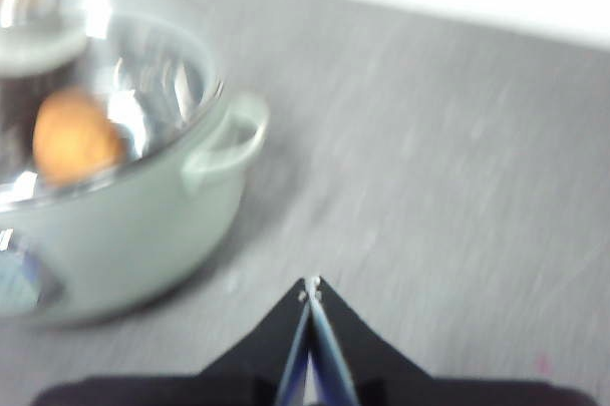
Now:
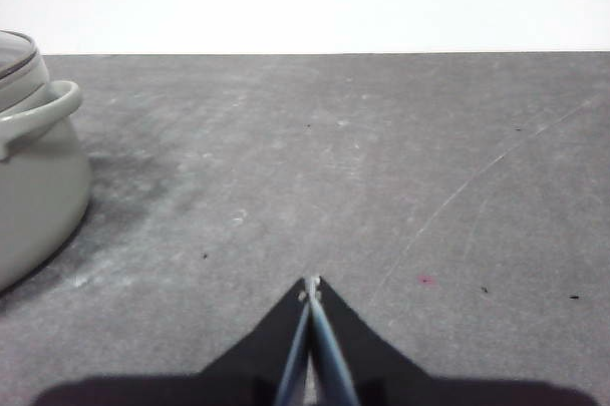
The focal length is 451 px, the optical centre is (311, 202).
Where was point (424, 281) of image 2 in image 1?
[544, 364]
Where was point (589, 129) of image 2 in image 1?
out of view
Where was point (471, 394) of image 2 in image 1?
on the gripper
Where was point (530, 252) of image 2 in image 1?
out of view
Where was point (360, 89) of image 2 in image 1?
[498, 86]
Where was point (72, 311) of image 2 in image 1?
[229, 315]
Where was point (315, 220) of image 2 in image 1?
[442, 262]
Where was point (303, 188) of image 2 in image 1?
[432, 218]
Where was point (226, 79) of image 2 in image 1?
[355, 42]
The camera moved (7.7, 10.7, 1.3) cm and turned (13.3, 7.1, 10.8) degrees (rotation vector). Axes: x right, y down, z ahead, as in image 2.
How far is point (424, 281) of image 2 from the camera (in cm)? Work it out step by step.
Same point in image 1: (544, 364)
Lens distortion: small
Without the rotation = (544, 364) rotated by (-13.3, -7.1, -10.8) degrees = (534, 434)
Disparity in y = 434 - 281 = 153 px
Pixels from centre = 434 - 202 = 232 px
Depth = (focal length · move down - pixels from centre · move ahead) / disparity = (451 · 10.7 - 232 · 1.3) / 153 = (4825.7 - 301.6) / 153 = 4524.1 / 153 = 29.6 cm
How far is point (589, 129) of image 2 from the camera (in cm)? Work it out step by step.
Same point in image 1: out of view, so can't triangulate
Estimated depth ≈ 45.5 cm
